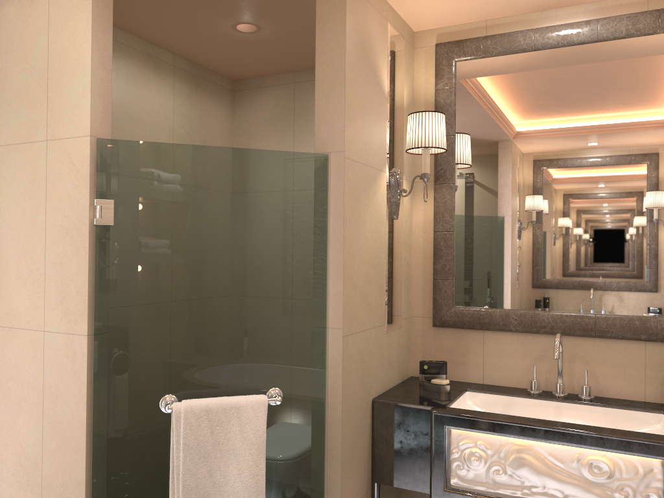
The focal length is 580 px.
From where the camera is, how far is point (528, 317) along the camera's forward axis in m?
2.47

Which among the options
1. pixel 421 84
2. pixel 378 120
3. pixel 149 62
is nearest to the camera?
pixel 378 120

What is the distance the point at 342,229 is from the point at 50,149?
39.9 inches

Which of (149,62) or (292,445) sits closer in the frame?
(149,62)

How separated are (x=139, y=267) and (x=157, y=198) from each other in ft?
2.14

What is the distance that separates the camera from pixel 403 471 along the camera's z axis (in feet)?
7.31

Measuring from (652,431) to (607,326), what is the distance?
42 cm

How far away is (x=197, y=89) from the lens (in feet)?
10.7

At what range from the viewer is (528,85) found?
8.19 ft

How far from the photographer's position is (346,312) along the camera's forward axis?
81.7 inches

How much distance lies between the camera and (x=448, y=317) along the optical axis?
8.60 feet

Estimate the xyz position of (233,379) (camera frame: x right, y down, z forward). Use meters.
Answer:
(-0.85, 1.11, 4.92)

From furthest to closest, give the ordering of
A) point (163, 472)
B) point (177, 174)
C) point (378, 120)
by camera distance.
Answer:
1. point (177, 174)
2. point (163, 472)
3. point (378, 120)

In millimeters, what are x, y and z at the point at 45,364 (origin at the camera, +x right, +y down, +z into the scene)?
(-950, 383, 1904)

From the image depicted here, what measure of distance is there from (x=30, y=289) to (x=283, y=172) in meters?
3.49

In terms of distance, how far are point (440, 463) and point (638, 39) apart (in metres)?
1.84

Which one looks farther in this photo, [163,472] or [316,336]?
[163,472]

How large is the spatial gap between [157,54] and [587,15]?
2.06 meters

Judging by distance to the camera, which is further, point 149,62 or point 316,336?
point 316,336

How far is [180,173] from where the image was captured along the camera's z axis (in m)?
5.28

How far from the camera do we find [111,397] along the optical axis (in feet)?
15.3

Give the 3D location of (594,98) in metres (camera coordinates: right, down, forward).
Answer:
(1.09, -0.62, 2.38)

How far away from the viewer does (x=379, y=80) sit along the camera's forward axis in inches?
92.5
